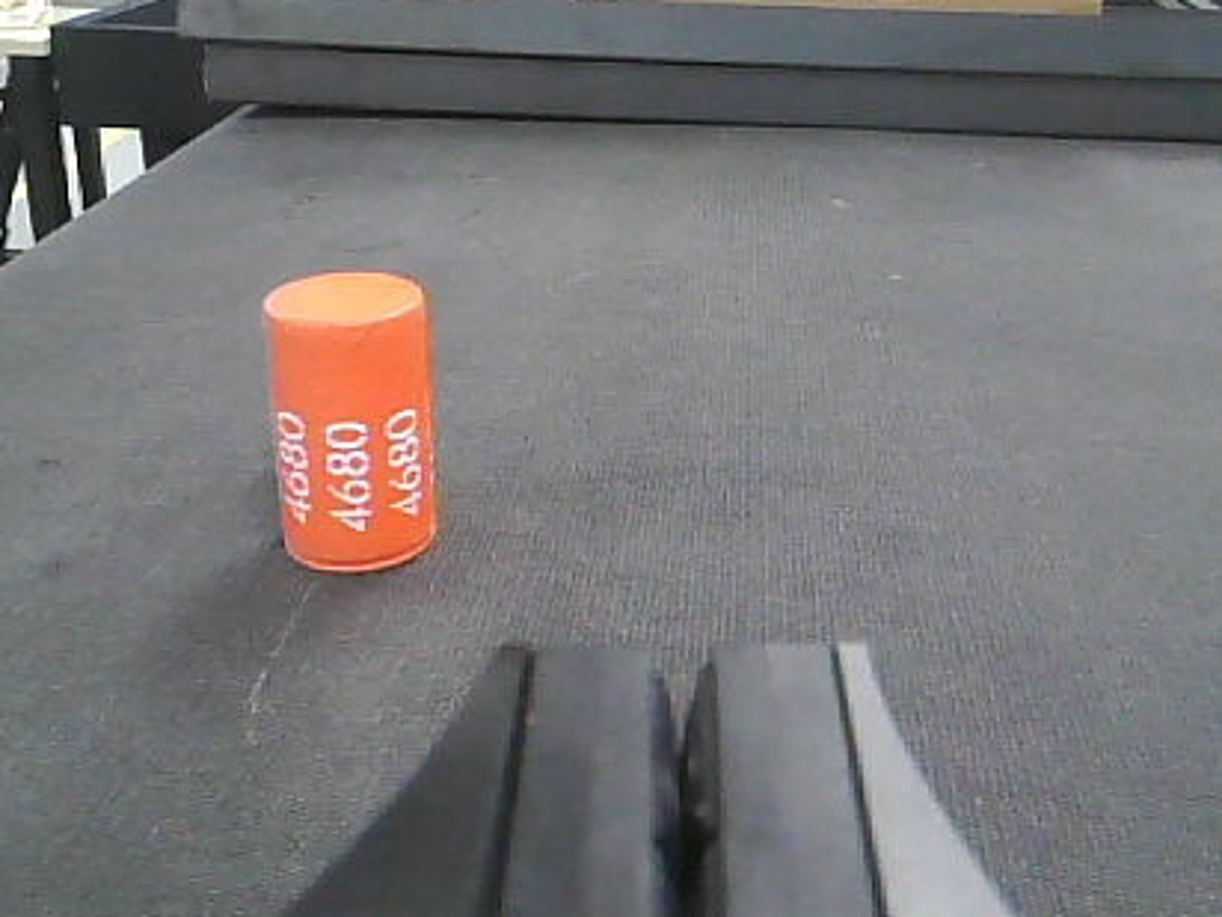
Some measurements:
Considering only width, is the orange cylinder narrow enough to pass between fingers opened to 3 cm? No.
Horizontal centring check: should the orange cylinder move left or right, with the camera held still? Right.
